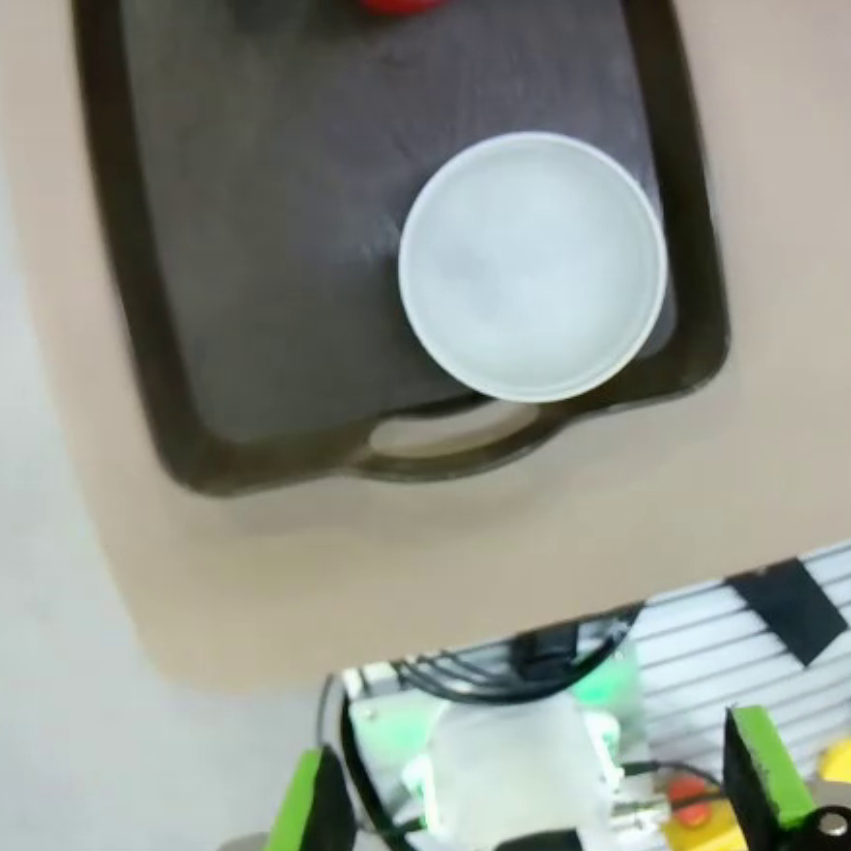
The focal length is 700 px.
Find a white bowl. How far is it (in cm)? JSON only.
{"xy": [530, 246], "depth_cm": 31.9}
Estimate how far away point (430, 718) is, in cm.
53.0
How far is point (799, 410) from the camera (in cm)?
41.3
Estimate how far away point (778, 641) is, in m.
0.594
